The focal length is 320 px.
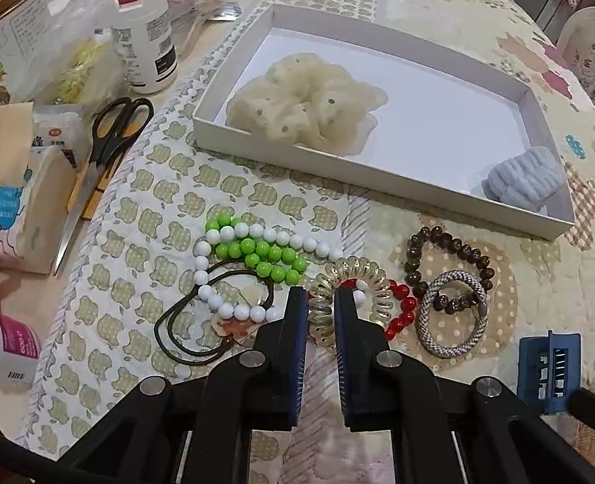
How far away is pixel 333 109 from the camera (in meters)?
0.20

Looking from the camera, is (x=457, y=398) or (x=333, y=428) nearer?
(x=457, y=398)

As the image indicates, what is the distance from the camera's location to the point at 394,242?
0.734 feet

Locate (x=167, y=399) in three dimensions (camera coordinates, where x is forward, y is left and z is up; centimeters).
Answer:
(6.7, 3.2, -3.9)

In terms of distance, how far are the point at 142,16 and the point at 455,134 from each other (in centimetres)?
30.4

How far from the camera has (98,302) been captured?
7.24 inches

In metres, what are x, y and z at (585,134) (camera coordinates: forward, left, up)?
(0.328, -0.444, 0.155)

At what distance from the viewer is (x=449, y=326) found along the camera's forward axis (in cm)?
20.2

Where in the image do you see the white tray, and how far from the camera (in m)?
[375, 172], 0.212 m

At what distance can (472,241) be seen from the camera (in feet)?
0.75

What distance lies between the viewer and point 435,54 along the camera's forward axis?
0.996ft

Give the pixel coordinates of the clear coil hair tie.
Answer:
(356, 289)

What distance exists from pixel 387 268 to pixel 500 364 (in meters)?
0.12

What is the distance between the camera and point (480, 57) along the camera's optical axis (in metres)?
0.36

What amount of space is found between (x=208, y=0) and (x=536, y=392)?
496mm

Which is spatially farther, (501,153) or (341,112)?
(501,153)

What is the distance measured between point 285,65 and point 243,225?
0.15m

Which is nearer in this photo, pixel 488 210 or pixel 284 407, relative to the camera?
pixel 284 407

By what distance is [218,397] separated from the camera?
6.7cm
